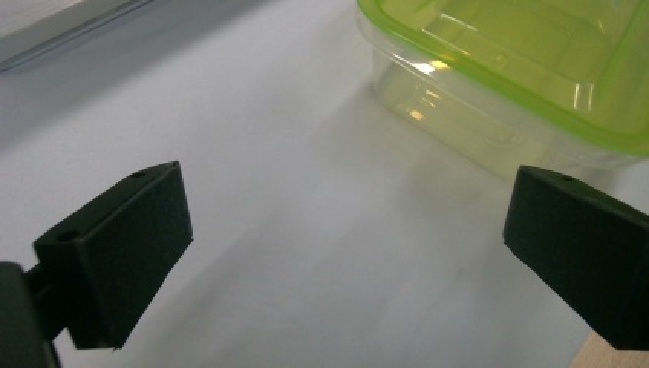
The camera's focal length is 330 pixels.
As for the container @ (522, 69) and the spot at (35, 207), the farther away is the container @ (522, 69).
The distance between the lens and the spot at (337, 170) is 5.7 inches.
From where the picture was taken, the spot at (412, 336) is about 4.7 inches away.
Between the spot at (156, 183) and the spot at (340, 172), the lens is nearest to the spot at (156, 183).
The image puts the spot at (124, 143) at a depth of 5.7 inches.
